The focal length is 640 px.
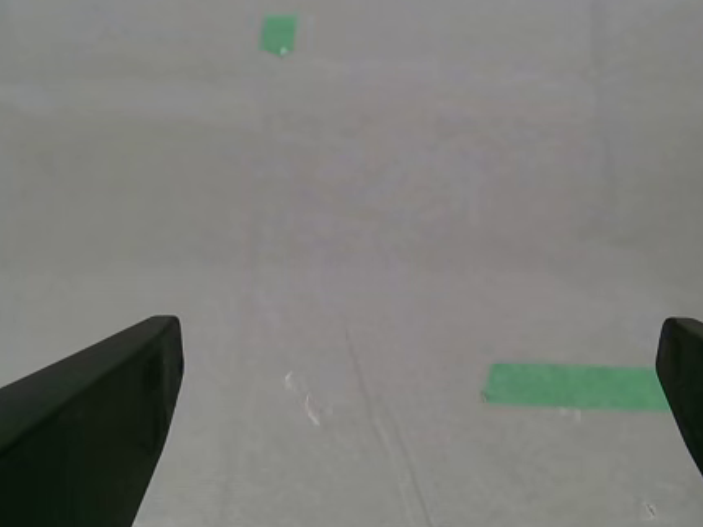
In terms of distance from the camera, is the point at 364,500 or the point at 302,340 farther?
the point at 302,340

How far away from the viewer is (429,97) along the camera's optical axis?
33.1 cm

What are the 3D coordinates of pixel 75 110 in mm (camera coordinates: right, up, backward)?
(-149, 83, -343)

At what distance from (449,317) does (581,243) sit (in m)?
0.073

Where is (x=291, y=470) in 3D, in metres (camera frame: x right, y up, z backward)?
(-0.026, -0.090, -0.283)

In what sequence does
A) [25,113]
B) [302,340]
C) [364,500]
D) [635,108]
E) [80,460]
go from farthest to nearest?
[25,113], [635,108], [302,340], [364,500], [80,460]

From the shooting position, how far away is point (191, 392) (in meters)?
0.295

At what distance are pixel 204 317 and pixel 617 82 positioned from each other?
0.790ft

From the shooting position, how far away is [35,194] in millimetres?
330

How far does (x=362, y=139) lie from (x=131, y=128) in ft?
0.405

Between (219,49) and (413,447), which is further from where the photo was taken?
(219,49)

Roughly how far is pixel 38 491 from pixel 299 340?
23.1 centimetres

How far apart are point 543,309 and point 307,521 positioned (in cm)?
14.1

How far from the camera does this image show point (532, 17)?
13.43 inches

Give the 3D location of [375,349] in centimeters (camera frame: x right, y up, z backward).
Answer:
(1.1, -3.9, -29.5)

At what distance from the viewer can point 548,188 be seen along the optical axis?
31.2 centimetres

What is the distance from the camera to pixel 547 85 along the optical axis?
0.329 m

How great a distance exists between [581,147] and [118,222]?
236 millimetres

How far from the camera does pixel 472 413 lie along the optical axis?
28.4cm

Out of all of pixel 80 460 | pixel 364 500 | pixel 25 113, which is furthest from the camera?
pixel 25 113

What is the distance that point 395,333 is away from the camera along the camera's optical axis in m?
0.297

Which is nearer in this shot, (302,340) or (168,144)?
(302,340)

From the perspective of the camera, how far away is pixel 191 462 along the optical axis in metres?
0.287
